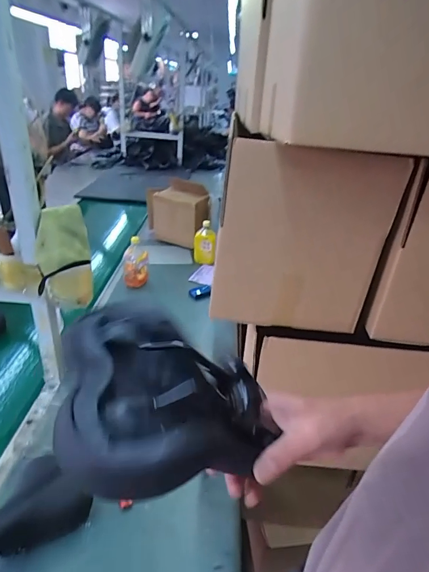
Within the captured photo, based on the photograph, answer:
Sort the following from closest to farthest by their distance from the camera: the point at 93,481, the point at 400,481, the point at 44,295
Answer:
the point at 93,481 → the point at 400,481 → the point at 44,295

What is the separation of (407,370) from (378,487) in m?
0.460

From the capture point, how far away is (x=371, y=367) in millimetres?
720

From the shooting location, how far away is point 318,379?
29.26 inches

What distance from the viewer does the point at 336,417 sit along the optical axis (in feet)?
1.222

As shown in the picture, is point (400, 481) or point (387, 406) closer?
point (400, 481)

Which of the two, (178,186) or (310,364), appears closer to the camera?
(310,364)

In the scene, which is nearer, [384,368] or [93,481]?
[93,481]

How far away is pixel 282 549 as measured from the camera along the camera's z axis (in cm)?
103.7

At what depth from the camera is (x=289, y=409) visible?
0.377 meters

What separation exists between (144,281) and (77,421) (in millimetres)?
1331

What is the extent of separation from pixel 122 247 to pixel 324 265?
199.3cm

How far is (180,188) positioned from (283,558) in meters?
1.585

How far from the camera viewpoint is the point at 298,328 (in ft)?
2.541

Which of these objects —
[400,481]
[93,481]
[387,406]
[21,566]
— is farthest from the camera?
[21,566]

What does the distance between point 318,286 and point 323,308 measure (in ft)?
0.189

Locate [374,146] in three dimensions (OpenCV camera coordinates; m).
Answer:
(0.219, -0.191, 0.507)

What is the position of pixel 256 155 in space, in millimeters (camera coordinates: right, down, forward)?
(67, -208, 592)

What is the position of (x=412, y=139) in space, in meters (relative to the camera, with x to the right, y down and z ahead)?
(0.266, -0.196, 0.497)

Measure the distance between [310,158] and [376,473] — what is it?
0.460m

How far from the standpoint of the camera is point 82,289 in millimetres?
1061

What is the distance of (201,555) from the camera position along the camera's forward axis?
677mm

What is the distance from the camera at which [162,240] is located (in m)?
1.993
